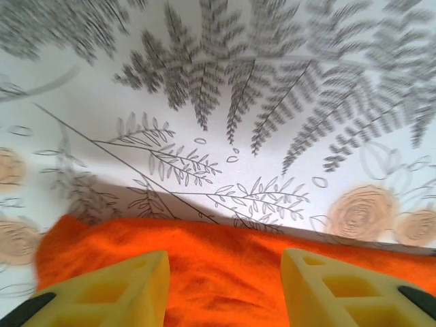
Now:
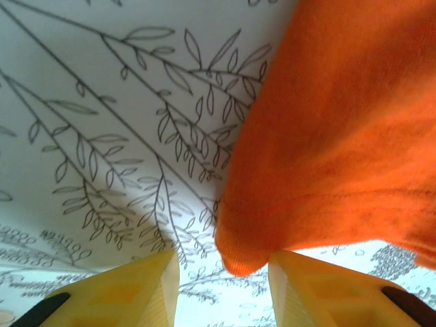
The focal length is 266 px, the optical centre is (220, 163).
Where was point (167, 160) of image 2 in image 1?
out of view
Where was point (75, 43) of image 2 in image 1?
out of view
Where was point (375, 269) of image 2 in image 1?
out of view
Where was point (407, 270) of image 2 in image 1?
out of view
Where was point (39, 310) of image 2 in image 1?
on the gripper
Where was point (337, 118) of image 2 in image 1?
out of view
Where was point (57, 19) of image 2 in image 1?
out of view
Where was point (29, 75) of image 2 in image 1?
out of view
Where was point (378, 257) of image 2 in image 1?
out of view
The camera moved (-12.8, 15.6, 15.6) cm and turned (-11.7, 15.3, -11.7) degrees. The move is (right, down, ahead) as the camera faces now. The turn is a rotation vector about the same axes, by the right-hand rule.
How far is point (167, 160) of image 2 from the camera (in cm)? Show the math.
Match in image 1: out of view, so can't triangulate
Estimated depth ≈ 7.0 cm
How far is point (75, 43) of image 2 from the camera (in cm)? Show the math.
Match in image 1: out of view, so can't triangulate
Estimated depth ≈ 4.8 cm
